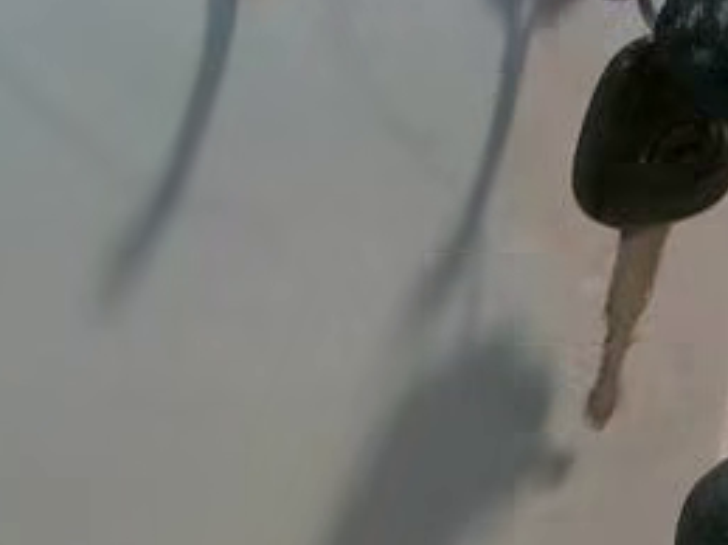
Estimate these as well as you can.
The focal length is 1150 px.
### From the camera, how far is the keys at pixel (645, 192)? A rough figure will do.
21 centimeters

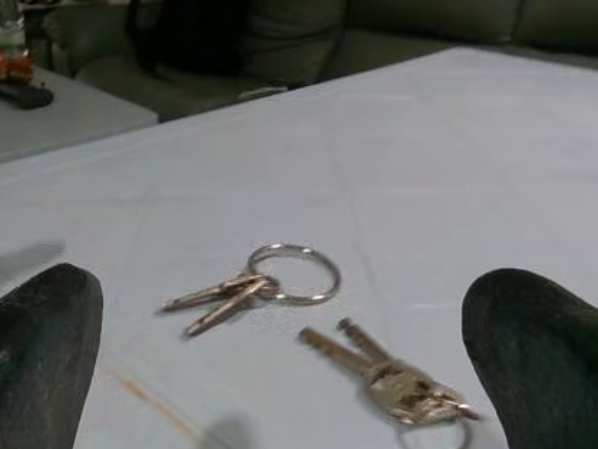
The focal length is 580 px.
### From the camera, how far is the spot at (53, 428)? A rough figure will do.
7 centimeters

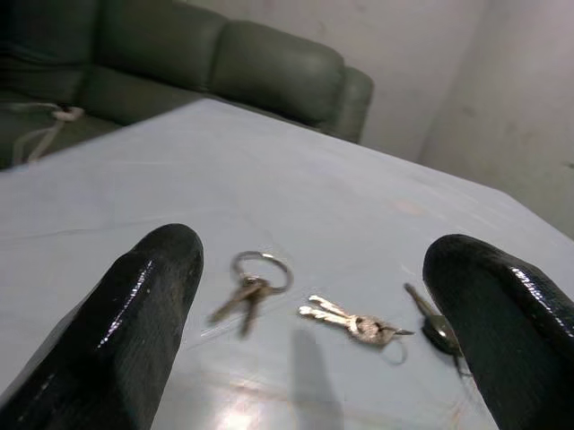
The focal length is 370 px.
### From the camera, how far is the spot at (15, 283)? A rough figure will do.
18 centimeters

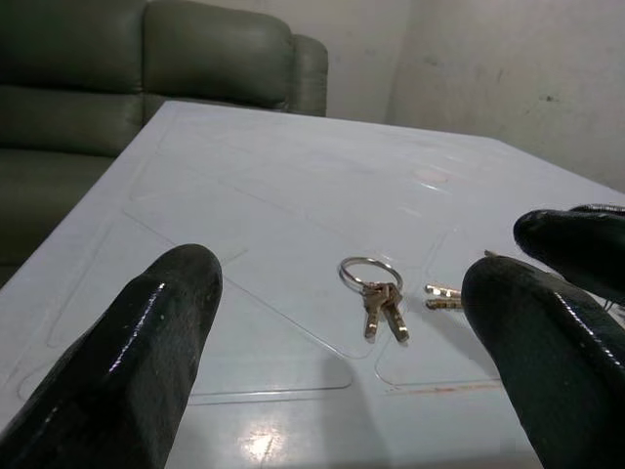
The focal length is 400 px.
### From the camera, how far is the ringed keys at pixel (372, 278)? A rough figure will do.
27 centimeters

